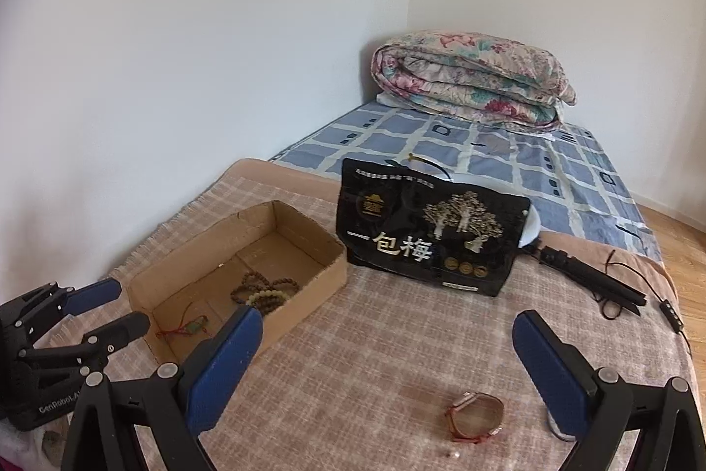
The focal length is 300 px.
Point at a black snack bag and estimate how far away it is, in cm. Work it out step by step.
Pixel: (431, 242)
Edges: (337, 203), (518, 251)
Size in pixels = √((518 - 337)² + (251 - 203)²) = 187 px
Physical size ≈ 23.8 cm
Distance = focal length · physical size / size in pixels = 300 · 23.8 / 187 = 38.2 cm
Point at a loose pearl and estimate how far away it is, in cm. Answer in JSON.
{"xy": [453, 455], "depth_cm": 22.1}
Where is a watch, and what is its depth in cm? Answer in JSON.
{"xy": [475, 417], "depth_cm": 25.6}
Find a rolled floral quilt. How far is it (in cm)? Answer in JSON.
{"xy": [475, 79], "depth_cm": 95.3}
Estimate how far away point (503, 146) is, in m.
0.884
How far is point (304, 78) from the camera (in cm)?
76.4
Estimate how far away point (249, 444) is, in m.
0.215
